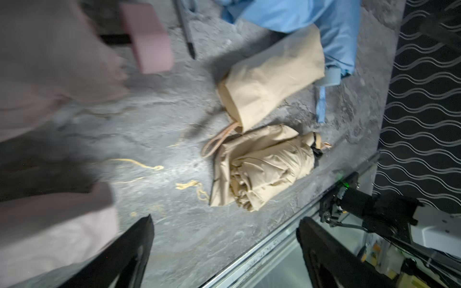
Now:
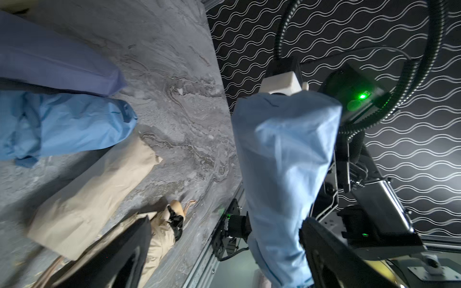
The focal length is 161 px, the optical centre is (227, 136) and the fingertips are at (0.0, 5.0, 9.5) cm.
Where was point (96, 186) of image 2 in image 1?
[276, 66]
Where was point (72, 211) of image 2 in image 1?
[256, 81]
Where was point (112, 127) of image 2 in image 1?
[306, 0]
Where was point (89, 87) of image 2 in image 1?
out of view
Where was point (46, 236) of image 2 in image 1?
[237, 93]
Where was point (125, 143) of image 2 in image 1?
[304, 32]
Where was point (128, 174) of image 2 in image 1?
[301, 69]
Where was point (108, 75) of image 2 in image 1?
out of view
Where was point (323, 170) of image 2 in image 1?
out of view
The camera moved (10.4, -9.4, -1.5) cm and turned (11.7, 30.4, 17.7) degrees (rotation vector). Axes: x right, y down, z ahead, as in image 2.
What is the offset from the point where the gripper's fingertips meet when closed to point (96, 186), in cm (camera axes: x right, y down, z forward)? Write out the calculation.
Match in image 1: (276, 66)
Lens distortion: small, but non-square pixels can throw off triangulation
Depth by eye ≈ 20.8 cm
Right of the camera ≈ -16.9 cm
Down from the camera ≈ 6.0 cm
Offset = (right, down, depth) − fingertips = (-16.9, 6.0, 20.8) − (0.0, 5.0, 9.5) = (-16.9, 1.0, 11.3) cm
Between the fingers? no
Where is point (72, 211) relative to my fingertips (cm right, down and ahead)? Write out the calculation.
Match in image 1: (256, 81)
Lens distortion: small, but non-square pixels can throw off triangulation
Depth by eye ≈ 18.7 cm
Right of the camera ≈ -17.9 cm
Down from the camera ≈ 8.2 cm
Offset = (right, down, depth) − fingertips = (-17.9, 8.2, 18.7) − (0.0, 5.0, 9.5) = (-17.9, 3.2, 9.2) cm
Between the fingers? no
